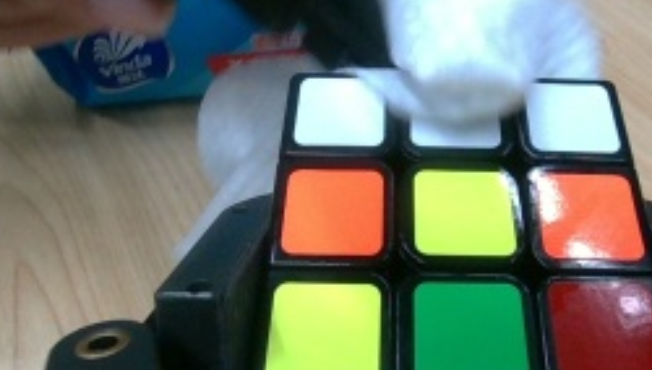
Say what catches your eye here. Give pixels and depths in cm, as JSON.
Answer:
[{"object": "tissue", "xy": [470, 9], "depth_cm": 9.6}, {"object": "puzzle cube", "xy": [465, 277], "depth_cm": 6.9}]

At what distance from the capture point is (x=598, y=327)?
64 millimetres

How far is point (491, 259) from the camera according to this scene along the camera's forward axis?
0.230 feet

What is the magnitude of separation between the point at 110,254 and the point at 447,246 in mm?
163

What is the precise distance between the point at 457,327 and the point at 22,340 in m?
0.166

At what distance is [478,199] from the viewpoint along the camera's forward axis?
7.5cm

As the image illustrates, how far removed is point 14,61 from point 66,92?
3.5 centimetres

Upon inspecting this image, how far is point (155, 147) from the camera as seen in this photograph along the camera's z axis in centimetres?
24.1

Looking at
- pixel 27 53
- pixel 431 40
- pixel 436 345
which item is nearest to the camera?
pixel 436 345

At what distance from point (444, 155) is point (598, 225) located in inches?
0.91

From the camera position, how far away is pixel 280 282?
0.071 metres

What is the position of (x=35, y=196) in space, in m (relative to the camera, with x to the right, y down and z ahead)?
(-0.107, 0.005, 0.224)

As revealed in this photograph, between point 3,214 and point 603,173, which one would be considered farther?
point 3,214

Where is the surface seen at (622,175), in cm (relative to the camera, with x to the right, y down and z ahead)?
(4.2, -0.1, 7.6)

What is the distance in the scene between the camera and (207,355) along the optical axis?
0.200 ft

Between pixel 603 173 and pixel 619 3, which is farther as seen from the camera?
pixel 619 3

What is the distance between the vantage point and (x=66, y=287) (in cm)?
19.8

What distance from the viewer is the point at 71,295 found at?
0.196 m
